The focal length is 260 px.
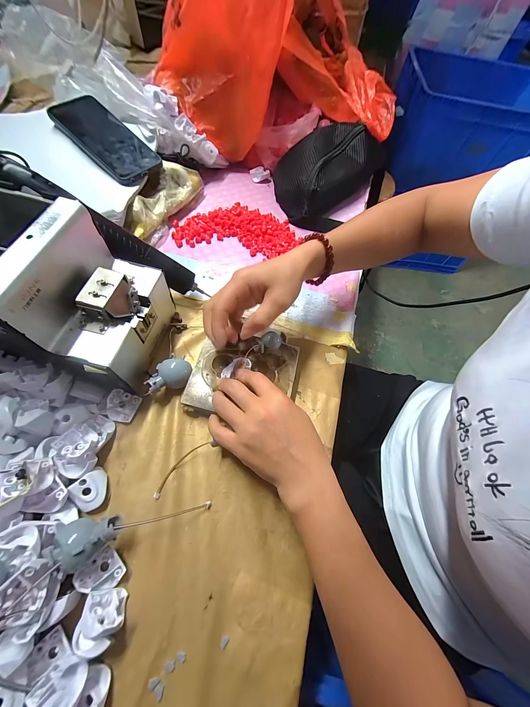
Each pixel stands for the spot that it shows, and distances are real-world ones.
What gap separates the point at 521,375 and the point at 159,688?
356mm

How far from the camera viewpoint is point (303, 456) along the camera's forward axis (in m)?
0.212

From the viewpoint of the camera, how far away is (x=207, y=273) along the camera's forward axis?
39.3 centimetres

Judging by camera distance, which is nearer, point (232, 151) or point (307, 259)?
point (307, 259)

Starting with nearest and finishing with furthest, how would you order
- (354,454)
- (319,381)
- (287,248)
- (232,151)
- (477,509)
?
(477,509)
(319,381)
(354,454)
(287,248)
(232,151)

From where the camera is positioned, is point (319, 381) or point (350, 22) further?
point (350, 22)

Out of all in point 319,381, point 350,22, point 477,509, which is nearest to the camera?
point 477,509

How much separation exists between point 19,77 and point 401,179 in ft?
4.449

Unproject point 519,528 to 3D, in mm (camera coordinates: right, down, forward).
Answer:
(142, 97, 142)

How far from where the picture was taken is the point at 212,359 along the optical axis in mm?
302

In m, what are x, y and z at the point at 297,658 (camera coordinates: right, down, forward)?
(0.028, 0.259, 0.217)

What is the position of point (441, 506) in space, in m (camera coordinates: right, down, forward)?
(0.179, 0.155, 0.259)

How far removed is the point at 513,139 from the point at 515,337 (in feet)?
4.991

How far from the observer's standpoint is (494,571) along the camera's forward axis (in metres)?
0.155

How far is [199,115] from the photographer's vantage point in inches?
18.24

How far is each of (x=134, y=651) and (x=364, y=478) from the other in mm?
282

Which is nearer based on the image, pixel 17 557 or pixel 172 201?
pixel 17 557

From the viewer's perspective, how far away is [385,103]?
1.603 feet

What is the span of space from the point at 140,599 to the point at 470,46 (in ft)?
8.080

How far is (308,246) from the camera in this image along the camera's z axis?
0.279 m

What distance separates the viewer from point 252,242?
0.423 meters

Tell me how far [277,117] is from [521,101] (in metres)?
1.517

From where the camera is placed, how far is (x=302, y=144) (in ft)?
1.625
